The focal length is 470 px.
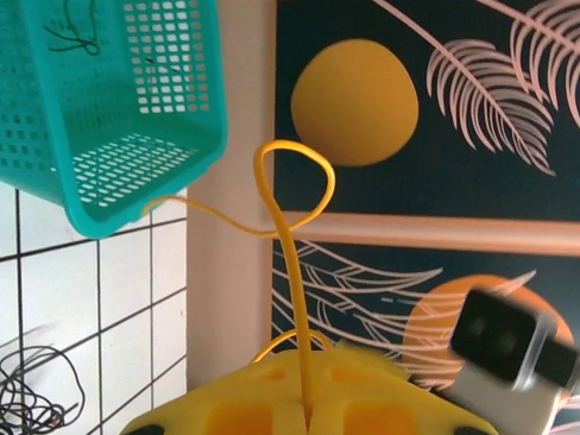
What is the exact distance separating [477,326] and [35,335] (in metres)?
0.364

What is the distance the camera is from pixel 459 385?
0.837ft

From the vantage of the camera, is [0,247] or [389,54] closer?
[0,247]

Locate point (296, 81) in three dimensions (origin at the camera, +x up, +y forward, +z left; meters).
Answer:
(0.198, 0.676, -0.010)

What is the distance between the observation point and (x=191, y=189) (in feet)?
2.384

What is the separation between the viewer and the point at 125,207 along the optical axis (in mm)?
356

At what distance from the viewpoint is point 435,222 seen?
0.645m

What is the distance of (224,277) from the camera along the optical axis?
0.731m

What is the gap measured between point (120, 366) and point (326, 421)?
0.530 m

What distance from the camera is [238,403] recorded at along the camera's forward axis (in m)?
0.073

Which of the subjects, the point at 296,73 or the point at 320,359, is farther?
the point at 296,73

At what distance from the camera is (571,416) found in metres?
0.619

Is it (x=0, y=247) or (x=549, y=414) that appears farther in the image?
(x=0, y=247)

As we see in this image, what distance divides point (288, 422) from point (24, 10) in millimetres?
275

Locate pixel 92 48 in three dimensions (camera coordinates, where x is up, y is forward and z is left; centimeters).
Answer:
(16.5, 45.3, 19.2)

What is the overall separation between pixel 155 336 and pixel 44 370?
0.609 ft

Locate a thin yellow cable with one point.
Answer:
(294, 271)

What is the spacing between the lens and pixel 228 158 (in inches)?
28.01
